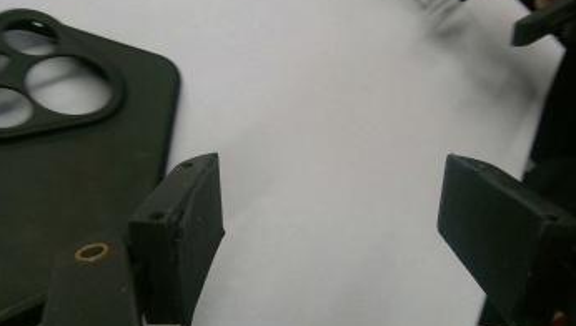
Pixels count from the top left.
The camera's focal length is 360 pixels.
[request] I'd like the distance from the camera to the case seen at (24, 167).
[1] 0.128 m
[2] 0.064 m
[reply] 1
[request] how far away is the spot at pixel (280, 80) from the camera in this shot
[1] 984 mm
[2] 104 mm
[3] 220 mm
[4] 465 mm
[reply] 3
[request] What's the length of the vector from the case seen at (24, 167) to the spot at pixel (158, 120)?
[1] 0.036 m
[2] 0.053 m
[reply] 2
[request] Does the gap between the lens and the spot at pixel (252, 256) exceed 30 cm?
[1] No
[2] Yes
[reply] 1
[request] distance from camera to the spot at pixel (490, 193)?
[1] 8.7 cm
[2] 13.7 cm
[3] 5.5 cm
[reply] 1
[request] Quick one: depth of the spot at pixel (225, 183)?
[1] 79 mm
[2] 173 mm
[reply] 2
